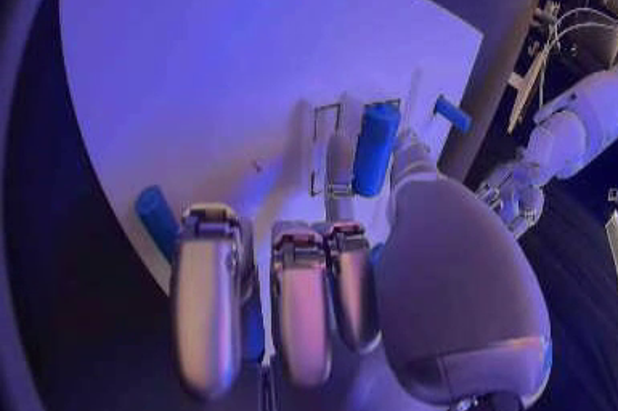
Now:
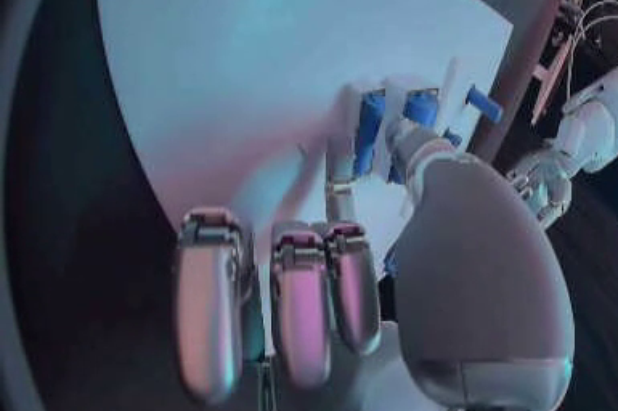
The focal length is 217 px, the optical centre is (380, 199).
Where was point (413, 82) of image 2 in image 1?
[372, 95]
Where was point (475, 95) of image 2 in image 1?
[444, 106]
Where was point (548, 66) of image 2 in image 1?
[523, 75]
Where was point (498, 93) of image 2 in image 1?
[471, 103]
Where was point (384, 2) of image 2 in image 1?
[344, 17]
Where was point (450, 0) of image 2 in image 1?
[415, 13]
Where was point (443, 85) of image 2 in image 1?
[407, 97]
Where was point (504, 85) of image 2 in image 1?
[478, 95]
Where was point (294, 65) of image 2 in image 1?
[251, 84]
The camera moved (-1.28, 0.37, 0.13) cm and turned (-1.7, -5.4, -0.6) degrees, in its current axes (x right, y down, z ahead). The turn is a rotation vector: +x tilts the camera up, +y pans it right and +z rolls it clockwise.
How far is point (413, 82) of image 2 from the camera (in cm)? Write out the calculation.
In image 1: (372, 95)
Lens distortion: too large to triangulate
Depth ≈ 15.6 cm
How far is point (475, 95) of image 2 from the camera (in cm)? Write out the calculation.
In image 1: (444, 106)
Lens distortion: too large to triangulate
Depth ≈ 23.0 cm
